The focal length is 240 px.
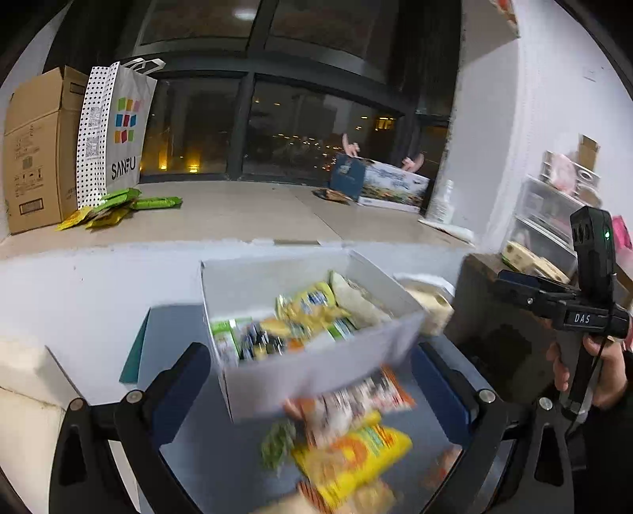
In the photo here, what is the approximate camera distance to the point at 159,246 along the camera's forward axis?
1.136 feet

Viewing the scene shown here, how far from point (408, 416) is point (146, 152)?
3.470 ft

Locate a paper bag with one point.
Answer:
(119, 131)

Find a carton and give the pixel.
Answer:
[36,150]

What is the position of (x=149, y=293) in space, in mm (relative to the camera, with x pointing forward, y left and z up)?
(377, 300, -37)

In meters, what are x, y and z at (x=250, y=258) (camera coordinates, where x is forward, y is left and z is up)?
(0.387, 0.101, 0.025)

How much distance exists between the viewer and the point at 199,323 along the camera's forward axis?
0.38 m

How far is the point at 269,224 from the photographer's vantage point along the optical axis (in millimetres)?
483

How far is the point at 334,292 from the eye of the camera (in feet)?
1.47

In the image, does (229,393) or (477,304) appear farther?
(477,304)

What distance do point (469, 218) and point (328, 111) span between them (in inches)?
26.54

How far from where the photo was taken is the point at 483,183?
2.086ft

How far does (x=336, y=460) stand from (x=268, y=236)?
369 mm

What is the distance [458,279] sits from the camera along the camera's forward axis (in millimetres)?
721

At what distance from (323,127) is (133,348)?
97.0 centimetres

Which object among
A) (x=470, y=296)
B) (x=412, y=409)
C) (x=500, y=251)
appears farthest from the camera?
(x=470, y=296)

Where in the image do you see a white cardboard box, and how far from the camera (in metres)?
(317, 380), 0.267 metres

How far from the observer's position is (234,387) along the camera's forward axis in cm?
20.9

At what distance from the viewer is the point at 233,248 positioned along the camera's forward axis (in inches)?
15.64

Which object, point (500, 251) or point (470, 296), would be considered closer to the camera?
point (500, 251)

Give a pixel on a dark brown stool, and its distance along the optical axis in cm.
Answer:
(495, 316), 109.2 cm
